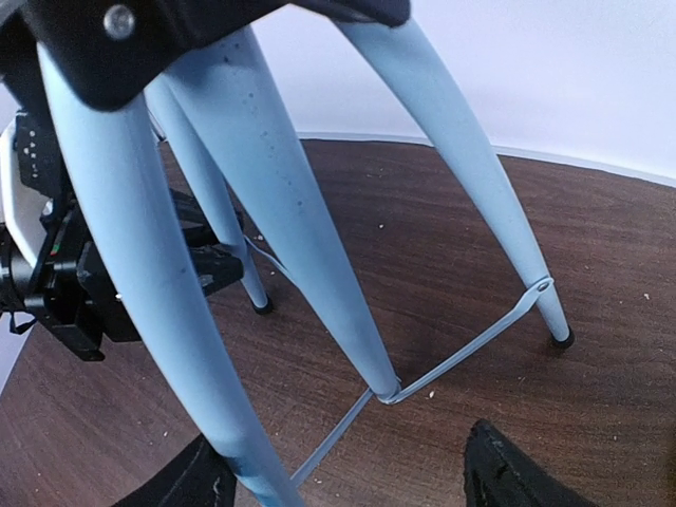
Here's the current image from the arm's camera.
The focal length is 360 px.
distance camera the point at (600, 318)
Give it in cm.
25.5cm

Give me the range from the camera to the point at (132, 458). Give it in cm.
27.7cm

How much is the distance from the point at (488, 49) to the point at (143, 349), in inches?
19.9in

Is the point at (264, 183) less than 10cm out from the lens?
yes

